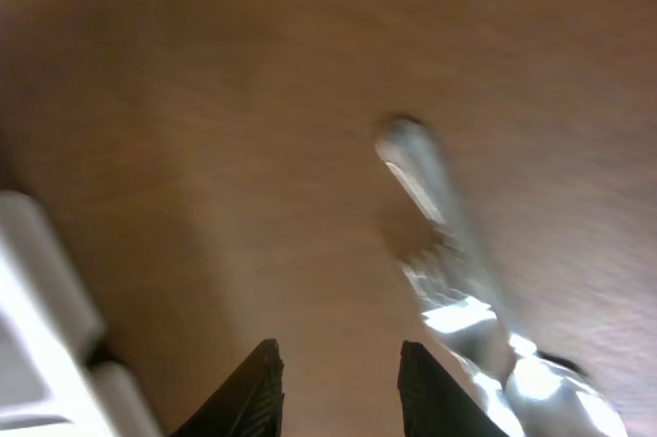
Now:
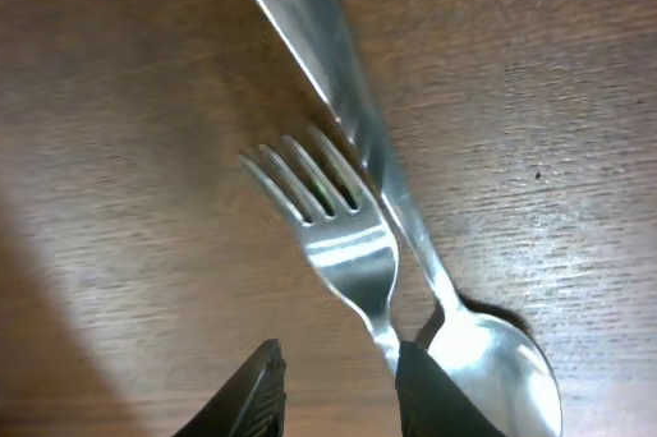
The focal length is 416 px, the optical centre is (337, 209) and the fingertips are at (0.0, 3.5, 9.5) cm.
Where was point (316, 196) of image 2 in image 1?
[439, 284]
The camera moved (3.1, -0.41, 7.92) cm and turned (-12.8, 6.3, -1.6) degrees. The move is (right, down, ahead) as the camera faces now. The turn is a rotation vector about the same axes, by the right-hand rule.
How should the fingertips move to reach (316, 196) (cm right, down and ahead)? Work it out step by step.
Same point in image 1: (439, 284)
Lens distortion: small
Without the rotation = (439, 284) rotated by (12.8, -6.3, 1.6) degrees = (389, 192)
Disparity in x = 389 - 316 = 73 px
Pixels from centre = 389 - 337 = 52 px
Depth = (focal length * move right - pixels from centre * move ahead) / disparity = (416 * 3.1 - 52 * 7.92) / 73 = (1289.6 - 411.84) / 73 = 877.76 / 73 = 12.0 cm
Right of the camera = (x - centre x) * depth / focal length = (316 - 337) * 12.0 / 416 = -0.6 cm
Down from the camera = (y - centre y) * depth / focal length = (196 - 209) * 12.0 / 416 = -0.4 cm
From the fingertips = (right, down, depth) - fingertips = (-0.6, -0.4, 12.0) - (0.0, 3.5, 9.5) = (-0.6, -3.9, 2.5) cm
If I closed now, would that point be between the fingertips? no
